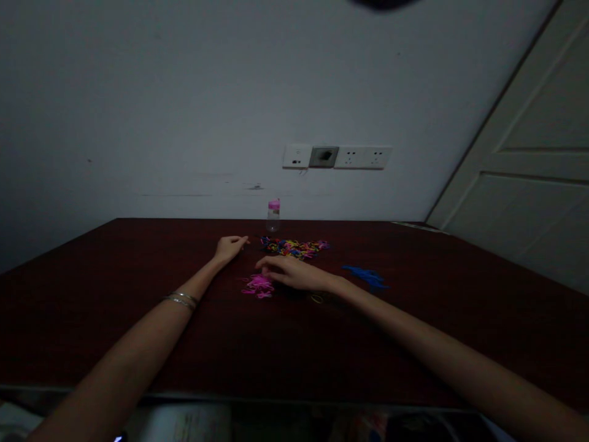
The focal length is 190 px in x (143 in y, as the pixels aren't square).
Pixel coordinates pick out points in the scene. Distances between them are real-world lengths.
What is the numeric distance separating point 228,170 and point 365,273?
0.559 meters

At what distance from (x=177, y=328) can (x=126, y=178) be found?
0.653 m

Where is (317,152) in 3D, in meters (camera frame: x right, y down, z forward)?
(0.068, -0.291, 0.635)

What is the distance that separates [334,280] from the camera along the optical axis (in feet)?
1.055

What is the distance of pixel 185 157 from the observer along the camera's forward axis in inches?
22.46

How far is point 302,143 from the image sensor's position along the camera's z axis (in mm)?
617

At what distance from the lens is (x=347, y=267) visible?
1.602ft

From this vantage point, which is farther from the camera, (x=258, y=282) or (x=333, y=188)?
(x=333, y=188)

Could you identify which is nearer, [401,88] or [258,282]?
[258,282]

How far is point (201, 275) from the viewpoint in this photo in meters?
0.331

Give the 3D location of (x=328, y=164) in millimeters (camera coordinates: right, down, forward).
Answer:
(105, -250, 669)

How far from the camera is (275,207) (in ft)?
1.951

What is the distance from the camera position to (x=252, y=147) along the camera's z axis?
60.3 centimetres

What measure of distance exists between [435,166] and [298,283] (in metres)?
0.721

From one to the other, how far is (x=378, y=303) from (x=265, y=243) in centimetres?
31.9

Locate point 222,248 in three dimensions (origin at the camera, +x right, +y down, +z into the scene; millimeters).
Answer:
(-168, 85, 422)

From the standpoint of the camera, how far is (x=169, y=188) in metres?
0.588

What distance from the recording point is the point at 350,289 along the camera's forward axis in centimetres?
31.6

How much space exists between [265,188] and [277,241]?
0.890 feet

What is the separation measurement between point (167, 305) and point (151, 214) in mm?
523
